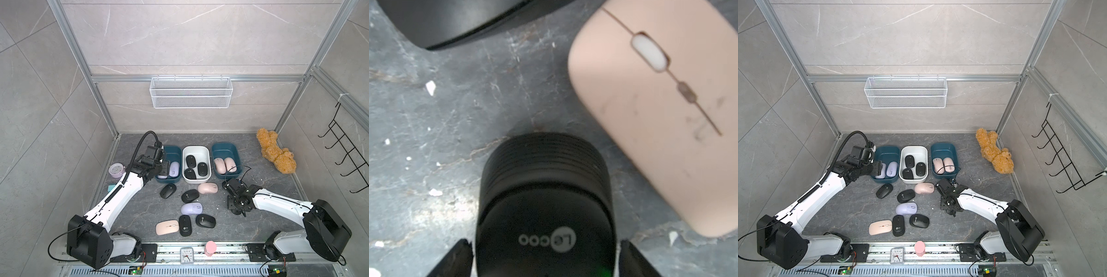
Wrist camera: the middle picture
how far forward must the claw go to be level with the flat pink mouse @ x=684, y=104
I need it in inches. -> approximately 0.4 in
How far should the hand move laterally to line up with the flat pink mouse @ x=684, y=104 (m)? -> right 0.048 m
